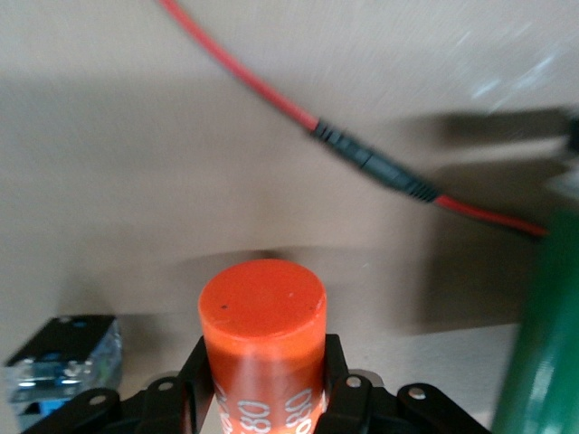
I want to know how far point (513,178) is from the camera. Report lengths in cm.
15.5 centimeters
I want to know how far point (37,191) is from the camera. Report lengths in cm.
13.9 centimeters
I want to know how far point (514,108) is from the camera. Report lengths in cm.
14.2 centimeters
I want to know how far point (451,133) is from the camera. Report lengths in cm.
14.5 centimeters
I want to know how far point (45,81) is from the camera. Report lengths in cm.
12.3 centimeters
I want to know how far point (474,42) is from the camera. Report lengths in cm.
13.1 centimeters
